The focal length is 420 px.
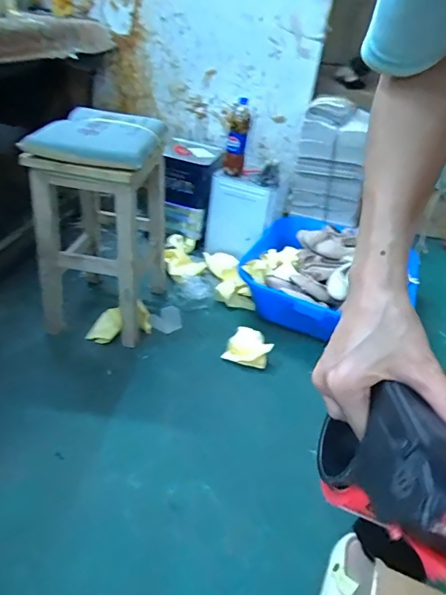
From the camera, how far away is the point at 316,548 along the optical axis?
2.503 feet

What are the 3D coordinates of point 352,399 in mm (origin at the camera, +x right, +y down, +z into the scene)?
(84, 66, 276)

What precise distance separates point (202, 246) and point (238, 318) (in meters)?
0.426

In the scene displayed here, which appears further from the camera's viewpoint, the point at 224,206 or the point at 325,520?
the point at 224,206

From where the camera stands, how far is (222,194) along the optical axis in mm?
1492

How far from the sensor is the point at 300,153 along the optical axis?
167.2 cm

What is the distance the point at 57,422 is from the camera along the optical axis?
97.5 cm

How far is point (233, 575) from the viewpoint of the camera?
2.401 feet

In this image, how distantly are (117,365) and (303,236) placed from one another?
30.36 inches

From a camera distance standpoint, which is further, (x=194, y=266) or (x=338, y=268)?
(x=194, y=266)

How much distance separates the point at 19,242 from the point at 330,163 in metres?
1.136

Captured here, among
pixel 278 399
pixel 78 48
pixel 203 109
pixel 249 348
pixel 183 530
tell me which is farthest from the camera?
pixel 203 109

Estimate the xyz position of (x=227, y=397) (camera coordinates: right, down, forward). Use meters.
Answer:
(0.012, 0.256, 1.081)

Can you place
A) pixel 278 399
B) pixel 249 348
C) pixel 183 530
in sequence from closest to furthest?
pixel 183 530
pixel 278 399
pixel 249 348

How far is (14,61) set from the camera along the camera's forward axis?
3.801 feet

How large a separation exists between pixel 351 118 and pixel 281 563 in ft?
4.661

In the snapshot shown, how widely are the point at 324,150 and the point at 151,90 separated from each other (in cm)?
68.0

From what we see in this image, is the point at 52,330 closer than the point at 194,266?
Yes

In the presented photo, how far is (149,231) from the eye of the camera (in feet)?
4.203

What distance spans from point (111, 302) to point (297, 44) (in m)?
1.090

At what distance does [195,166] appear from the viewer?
5.277ft

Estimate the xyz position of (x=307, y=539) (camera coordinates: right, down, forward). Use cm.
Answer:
(15.4, 44.1, 77.3)

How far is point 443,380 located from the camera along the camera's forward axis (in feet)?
0.858
